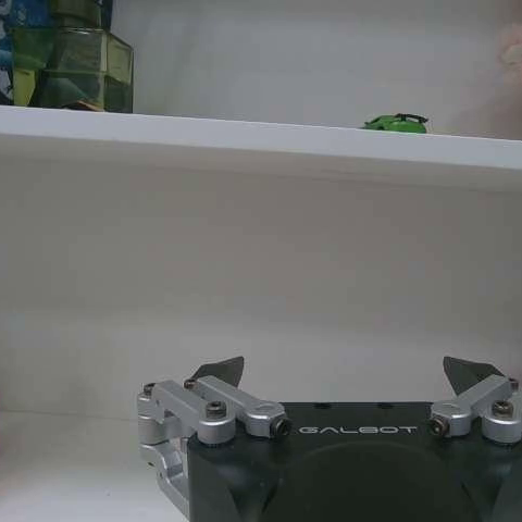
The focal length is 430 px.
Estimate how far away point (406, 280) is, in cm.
52.6
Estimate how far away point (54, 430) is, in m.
0.52
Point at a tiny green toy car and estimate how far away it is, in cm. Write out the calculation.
Pixel: (401, 122)
Edge pixels: (372, 120), (425, 124)
Size in the image = √((425 - 372)² + (124 - 120)²) = 53 px
Physical size ≈ 4.2 cm
Distance from the camera = focal length × physical size / size in the image = 430 × 4.2 / 53 = 34.1 cm
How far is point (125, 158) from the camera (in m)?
0.42
